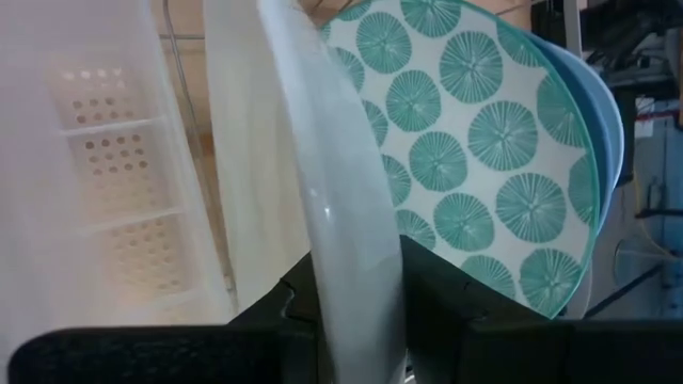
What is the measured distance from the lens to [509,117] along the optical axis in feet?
0.521

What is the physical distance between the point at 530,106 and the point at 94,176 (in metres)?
0.256

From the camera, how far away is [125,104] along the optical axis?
0.759 ft

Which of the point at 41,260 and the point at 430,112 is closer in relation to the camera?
the point at 430,112

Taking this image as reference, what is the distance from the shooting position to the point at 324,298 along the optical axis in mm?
68

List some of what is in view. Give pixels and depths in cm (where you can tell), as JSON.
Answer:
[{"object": "light blue plate", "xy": [600, 127]}, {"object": "teal-patterned plate", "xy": [459, 139], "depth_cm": 17.4}]

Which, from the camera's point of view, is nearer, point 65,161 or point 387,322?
point 387,322

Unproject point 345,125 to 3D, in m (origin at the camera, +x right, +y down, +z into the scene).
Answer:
(0.001, -0.015, 0.081)

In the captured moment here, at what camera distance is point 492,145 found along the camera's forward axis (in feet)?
0.542

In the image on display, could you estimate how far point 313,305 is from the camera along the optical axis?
0.065m

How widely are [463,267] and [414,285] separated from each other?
11.0cm

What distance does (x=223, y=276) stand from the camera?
0.902 feet

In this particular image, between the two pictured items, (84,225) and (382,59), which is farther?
(84,225)

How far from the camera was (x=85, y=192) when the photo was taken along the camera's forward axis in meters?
0.222

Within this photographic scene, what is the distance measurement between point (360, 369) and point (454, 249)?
0.124 meters

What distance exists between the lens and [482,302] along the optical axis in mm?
64

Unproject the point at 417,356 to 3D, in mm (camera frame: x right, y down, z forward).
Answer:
(18, 39, 81)

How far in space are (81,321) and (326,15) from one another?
30.4cm
